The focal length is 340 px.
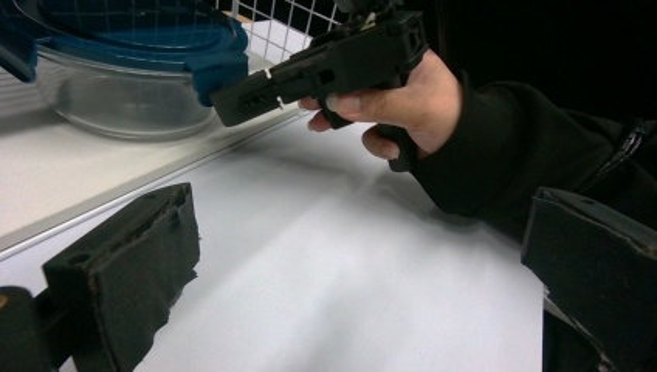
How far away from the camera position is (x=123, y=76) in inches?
7.92

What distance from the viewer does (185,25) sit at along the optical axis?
264mm

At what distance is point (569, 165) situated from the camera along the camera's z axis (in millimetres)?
241

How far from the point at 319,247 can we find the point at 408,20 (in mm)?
151

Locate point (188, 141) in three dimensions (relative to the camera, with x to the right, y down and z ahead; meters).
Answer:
(-0.106, -0.034, 0.255)

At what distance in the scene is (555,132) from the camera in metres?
0.235

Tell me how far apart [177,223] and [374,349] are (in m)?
0.153

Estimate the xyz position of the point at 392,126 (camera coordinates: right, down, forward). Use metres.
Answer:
(0.048, -0.045, 0.250)

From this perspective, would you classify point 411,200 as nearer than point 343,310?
No

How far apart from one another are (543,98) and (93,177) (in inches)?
11.89

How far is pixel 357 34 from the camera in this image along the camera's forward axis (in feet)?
0.626

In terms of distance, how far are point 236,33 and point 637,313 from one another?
284 mm

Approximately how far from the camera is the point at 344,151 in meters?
0.337

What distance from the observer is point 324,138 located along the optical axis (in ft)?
1.130

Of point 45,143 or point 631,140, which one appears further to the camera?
point 631,140

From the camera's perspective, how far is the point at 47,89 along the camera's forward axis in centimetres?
21.8

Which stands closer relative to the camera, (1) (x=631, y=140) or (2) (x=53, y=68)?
(2) (x=53, y=68)
